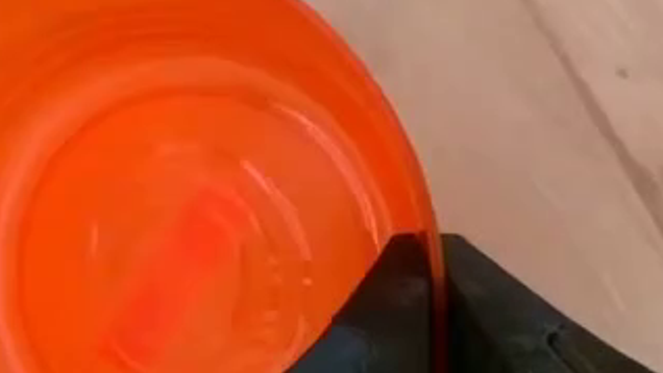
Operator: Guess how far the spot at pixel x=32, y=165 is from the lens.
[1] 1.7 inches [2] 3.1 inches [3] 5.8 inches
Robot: 3
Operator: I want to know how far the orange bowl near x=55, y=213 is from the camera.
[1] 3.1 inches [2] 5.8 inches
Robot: 2
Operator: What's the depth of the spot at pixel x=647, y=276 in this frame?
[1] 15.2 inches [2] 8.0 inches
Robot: 2
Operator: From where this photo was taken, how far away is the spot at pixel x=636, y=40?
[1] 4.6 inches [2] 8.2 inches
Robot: 2
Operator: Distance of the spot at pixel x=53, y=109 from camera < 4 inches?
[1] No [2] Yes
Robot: 1
